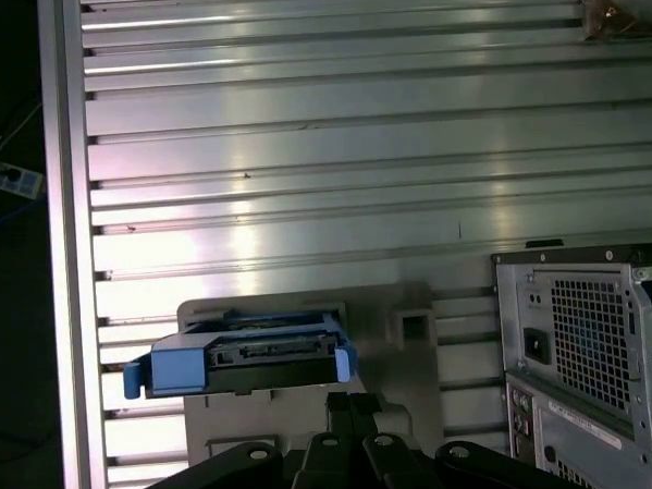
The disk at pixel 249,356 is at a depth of 22.0cm.
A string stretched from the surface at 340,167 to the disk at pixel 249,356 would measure 21.3cm.
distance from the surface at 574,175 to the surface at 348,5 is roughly 25.6cm
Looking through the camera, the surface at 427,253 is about 38.2cm away.
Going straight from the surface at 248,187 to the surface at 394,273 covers 14.9cm.
